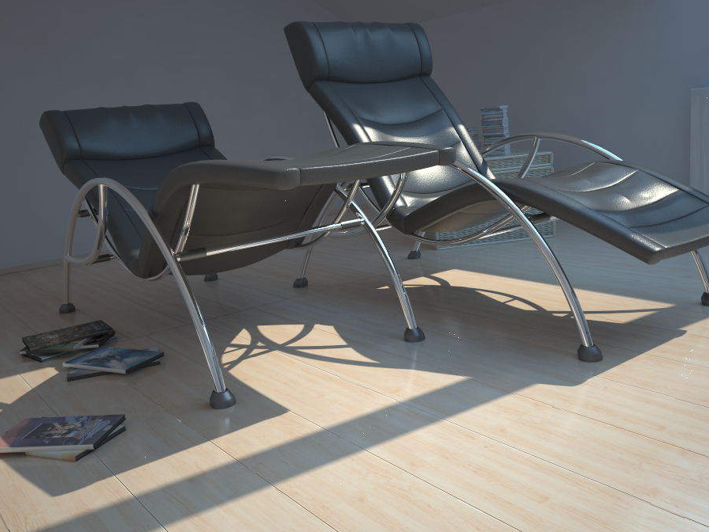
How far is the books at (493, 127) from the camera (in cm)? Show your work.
Edges: (494, 106), (497, 156)
Physical size ≈ 30.2 cm
Size in pixels = √((497 − 494)² + (156 − 106)²) = 50 px
Focal length ≈ 700 px
Distance = focal length × physical size ÷ size in pixels = 700 × 30.2 ÷ 50 = 422.8 cm
